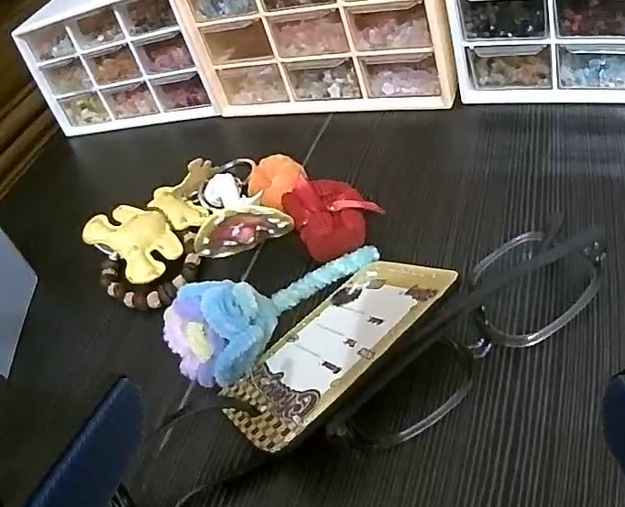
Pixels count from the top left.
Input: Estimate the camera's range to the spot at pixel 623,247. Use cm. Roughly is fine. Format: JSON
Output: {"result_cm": 23}
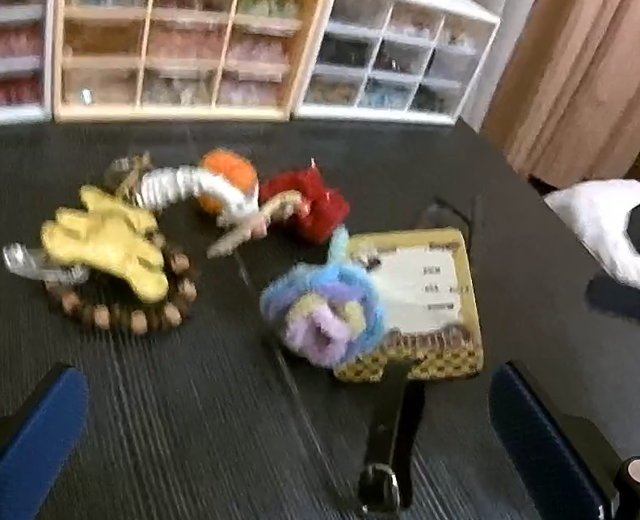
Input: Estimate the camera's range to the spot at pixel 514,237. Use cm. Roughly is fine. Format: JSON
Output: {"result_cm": 36}
